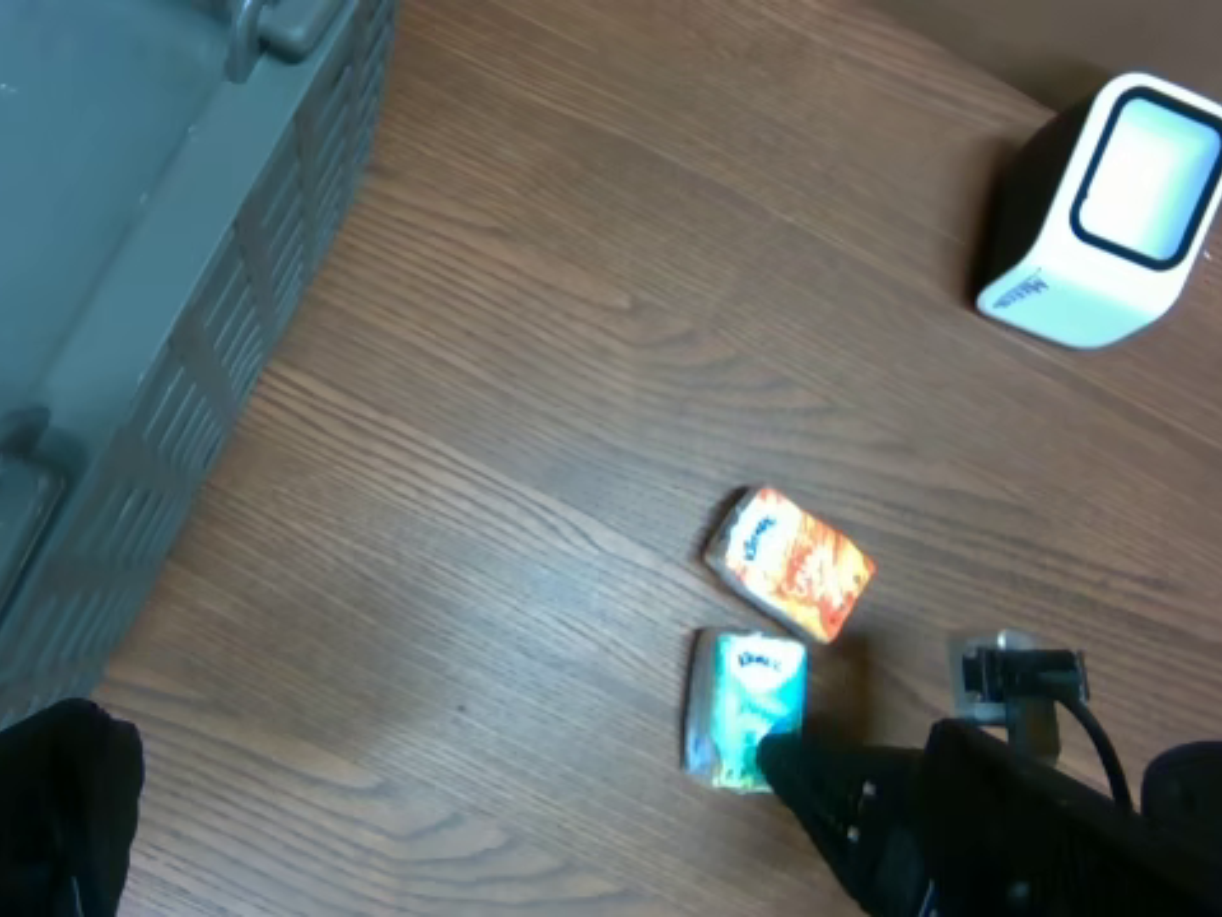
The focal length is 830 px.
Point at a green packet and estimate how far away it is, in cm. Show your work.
Position in the image: (752, 666)
Edges: (731, 790), (757, 634)
Size in pixels = √((757 - 731)² + (790 - 634)²) = 158 px
Actual size ≈ 7.6 cm
Distance = focal length · actual size / size in pixels = 830 · 7.6 / 158 = 39.9 cm
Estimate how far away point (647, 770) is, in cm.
42.2
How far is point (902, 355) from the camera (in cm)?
48.3
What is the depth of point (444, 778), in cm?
40.6
